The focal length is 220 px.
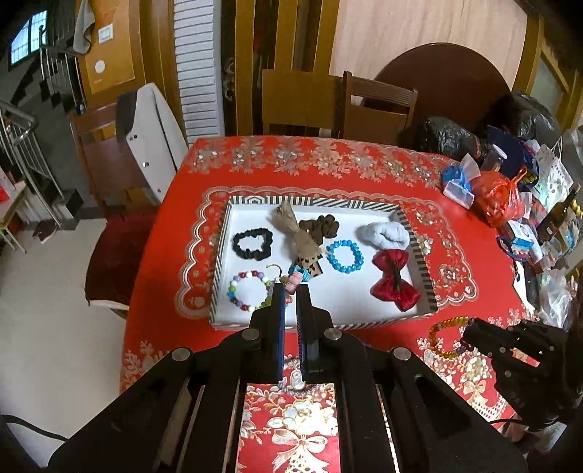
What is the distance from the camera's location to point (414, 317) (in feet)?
0.890

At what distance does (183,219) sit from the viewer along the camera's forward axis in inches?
15.49

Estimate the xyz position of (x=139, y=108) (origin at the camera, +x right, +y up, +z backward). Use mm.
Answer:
(-526, 459, -564)

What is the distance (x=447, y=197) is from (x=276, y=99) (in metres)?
0.801

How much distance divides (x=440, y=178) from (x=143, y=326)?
833 millimetres

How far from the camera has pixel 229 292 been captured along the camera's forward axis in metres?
0.309

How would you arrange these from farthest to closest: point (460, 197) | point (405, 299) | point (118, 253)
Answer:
1. point (118, 253)
2. point (460, 197)
3. point (405, 299)

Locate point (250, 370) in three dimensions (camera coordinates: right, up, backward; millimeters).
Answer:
(-13, -44, -65)

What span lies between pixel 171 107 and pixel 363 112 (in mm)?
895

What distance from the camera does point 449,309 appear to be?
0.316 meters

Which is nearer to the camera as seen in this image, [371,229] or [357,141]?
[371,229]

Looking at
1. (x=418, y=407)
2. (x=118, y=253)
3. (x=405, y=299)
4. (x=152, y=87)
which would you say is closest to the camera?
(x=418, y=407)

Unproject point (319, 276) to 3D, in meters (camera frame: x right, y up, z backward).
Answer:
(0.047, -0.059, -0.341)

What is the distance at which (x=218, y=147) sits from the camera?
1.826 feet

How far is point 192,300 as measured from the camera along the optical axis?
30.1cm

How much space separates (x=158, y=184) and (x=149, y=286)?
629 millimetres

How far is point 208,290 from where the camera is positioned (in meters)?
0.313

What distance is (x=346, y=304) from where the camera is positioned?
0.316m

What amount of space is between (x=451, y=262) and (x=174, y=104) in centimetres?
121.6

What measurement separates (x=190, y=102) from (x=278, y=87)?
17.02 inches

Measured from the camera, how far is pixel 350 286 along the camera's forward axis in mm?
334

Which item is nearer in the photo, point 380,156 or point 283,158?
point 283,158
